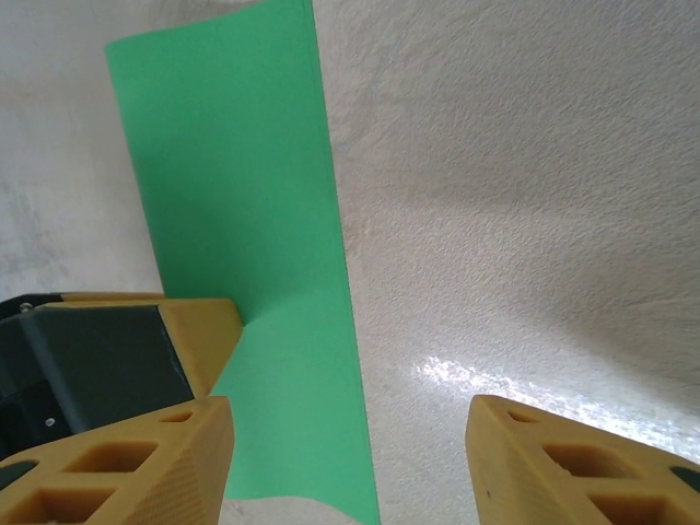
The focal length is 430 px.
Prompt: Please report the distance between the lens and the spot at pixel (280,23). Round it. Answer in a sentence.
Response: The camera is 14 centimetres from the spot at pixel (280,23).

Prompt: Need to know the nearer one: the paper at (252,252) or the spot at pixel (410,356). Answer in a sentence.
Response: That would be the spot at pixel (410,356).

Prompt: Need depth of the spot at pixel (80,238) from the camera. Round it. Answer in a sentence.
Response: I'd say 31 centimetres.

